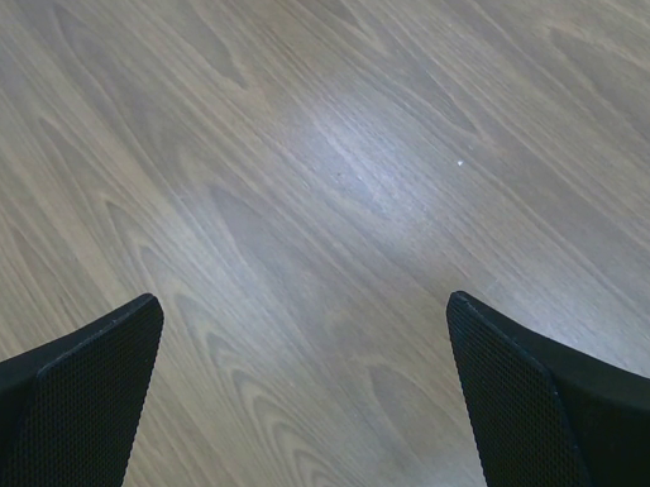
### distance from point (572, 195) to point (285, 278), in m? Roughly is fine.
About 0.17 m.

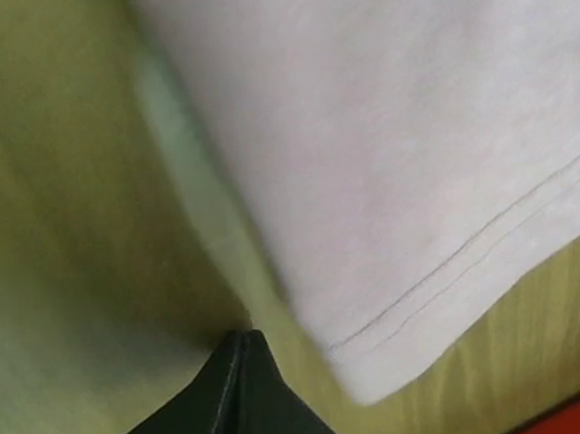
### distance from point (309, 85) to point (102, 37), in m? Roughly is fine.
About 0.04 m.

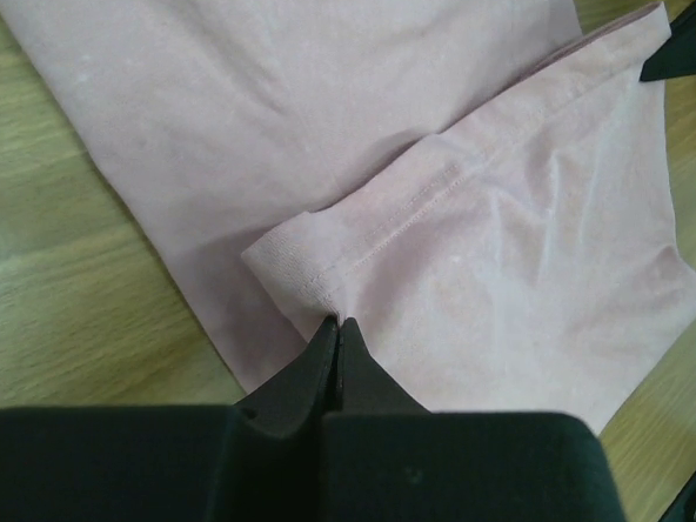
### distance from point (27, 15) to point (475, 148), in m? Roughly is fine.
About 0.18 m.

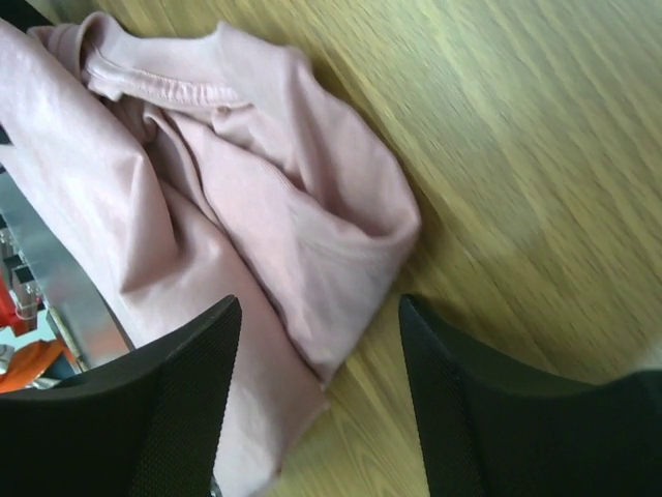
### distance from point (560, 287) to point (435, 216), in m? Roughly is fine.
About 0.04 m.

